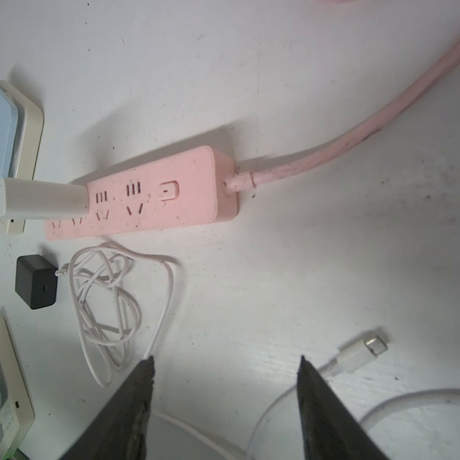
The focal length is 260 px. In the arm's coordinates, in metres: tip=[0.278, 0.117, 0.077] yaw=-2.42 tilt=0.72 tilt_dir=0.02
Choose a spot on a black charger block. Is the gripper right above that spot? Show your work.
Black charger block: pixel (36, 280)
Spot straight below the gripper: (290, 317)
Gap right in the image ~ -0.297 m
Gap up in the image ~ -0.013 m, ignoring height (the point only appears above the landing spot because of the viewpoint)
Image right, in the arm's axes = (cos(yaw), sin(yaw)) = (cos(-2.42), sin(-2.42)) = (-0.751, -0.661)
Image up, in the arm's axes = (-sin(yaw), cos(yaw)) = (0.661, -0.751)
Move = gap right * image right + gap up * image up = -0.297 * (-0.751, -0.661) + (-0.013) * (0.661, -0.751) = (0.214, 0.206) m
Target = tip + move = (0.278, 0.117) + (0.214, 0.206) = (0.492, 0.323) m
Distance to move = sqrt(0.214**2 + 0.206**2) = 0.297 m
Lined up (within 0.02 m)? 0.297 >= 0.02, so no
